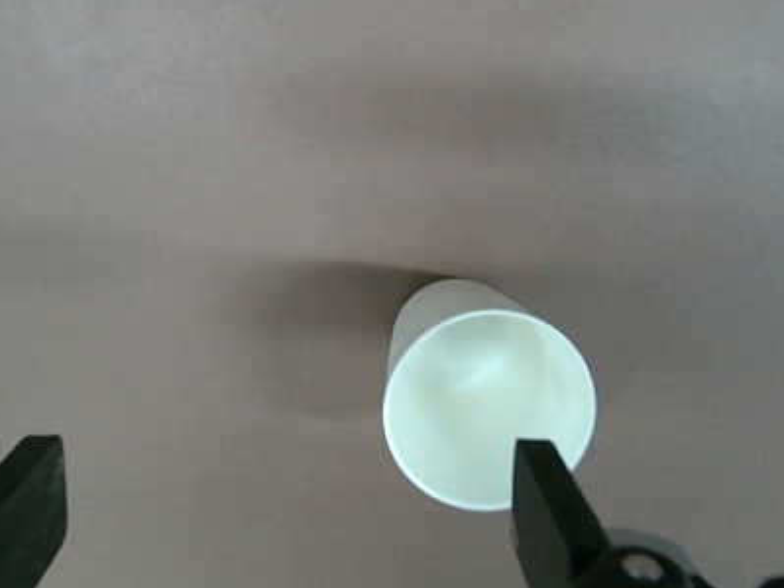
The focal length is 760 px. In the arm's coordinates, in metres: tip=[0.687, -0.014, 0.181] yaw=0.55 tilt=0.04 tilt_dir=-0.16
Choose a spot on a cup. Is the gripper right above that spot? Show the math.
Cup: at (484, 378)
Where the gripper would land: (302, 280)
Gap right in the image ≈ 0.083 m
Gap up in the image ≈ -0.048 m
Image right, in the arm's axes = (cos(yaw), sin(yaw)) = (cos(0.55), sin(0.55)) = (0.853, 0.523)
Image up, in the arm's axes = (-sin(yaw), cos(yaw)) = (-0.523, 0.853)
Move = gap right × image right + gap up × image up = 0.083 × (0.853, 0.523) + (-0.048) × (-0.523, 0.853) = (0.096, 0.002) m
Target = tip + move = (0.687, -0.014) + (0.096, 0.002) = (0.783, -0.012) m
Distance to move = √(0.096² + 0.002²) = 0.096 m
Lined up (within 0.02 m)? 0.096 ≥ 0.02, so no
